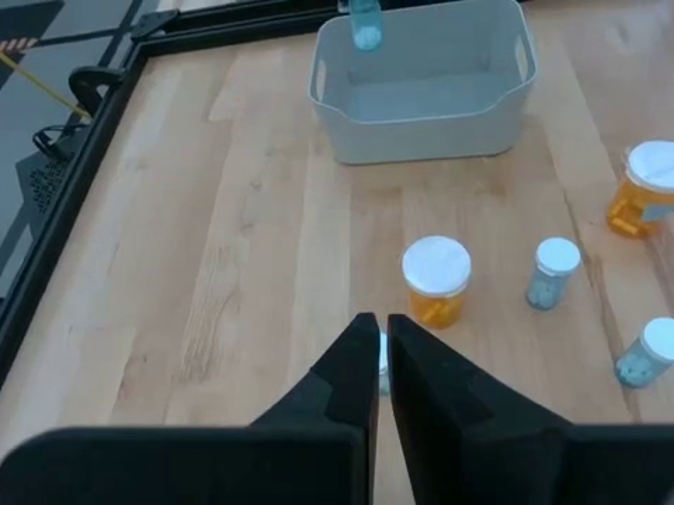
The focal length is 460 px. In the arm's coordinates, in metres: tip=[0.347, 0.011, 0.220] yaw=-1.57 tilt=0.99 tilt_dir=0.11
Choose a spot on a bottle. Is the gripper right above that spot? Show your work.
Bottle: at (367, 23)
Spot straight below the gripper: (417, 493)
Gap right in the picture ≈ -0.004 m
Gap up in the picture ≈ 0.283 m
Picture right, in the arm's axes = (cos(yaw), sin(yaw)) = (cos(-1.57), sin(-1.57)) = (0.001, -1.000)
Picture up, in the arm's axes = (-sin(yaw), cos(yaw)) = (1.000, 0.001)
Move = gap right * picture right + gap up * picture up = -0.004 * (0.001, -1.000) + 0.283 * (1.000, 0.001) = (0.283, 0.004) m
Target = tip + move = (0.347, 0.011) + (0.283, 0.004) = (0.630, 0.015) m
Length of the move = sqrt(0.283^2 + 0.004^2) = 0.283 m
Lined up (within 0.02 m)? 0.283 >= 0.02, so no
